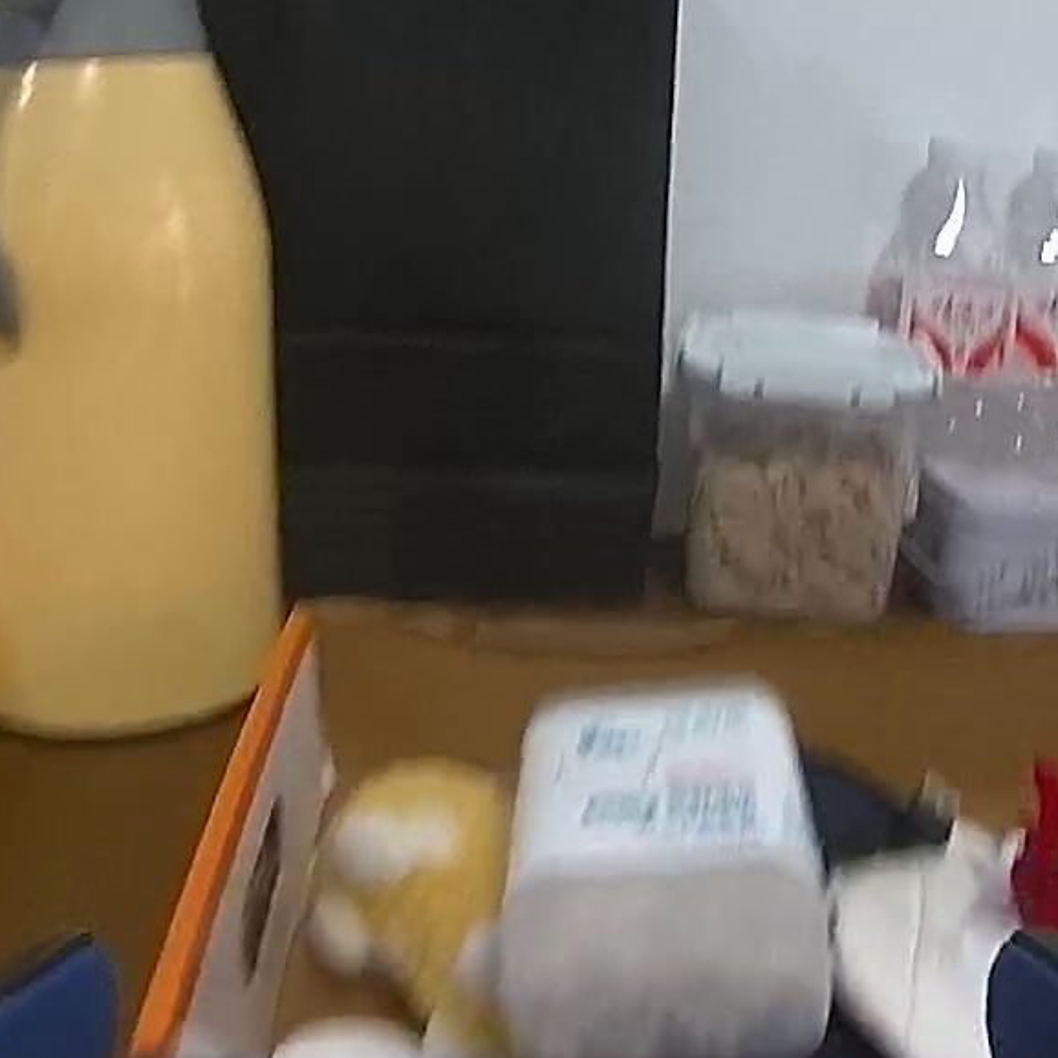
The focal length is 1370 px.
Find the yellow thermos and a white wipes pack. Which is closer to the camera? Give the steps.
Yellow thermos: pixel (97, 335), depth ≈ 45.3 cm
White wipes pack: pixel (672, 864), depth ≈ 26.6 cm
Depths: 26.6 < 45.3
Closer to the camera: white wipes pack
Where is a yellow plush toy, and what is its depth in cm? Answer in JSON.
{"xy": [409, 864], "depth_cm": 33.3}
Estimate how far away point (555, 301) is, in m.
0.597
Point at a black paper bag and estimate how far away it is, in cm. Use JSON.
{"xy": [473, 242], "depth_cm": 58.9}
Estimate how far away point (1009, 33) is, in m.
0.668
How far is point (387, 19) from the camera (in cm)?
55.6
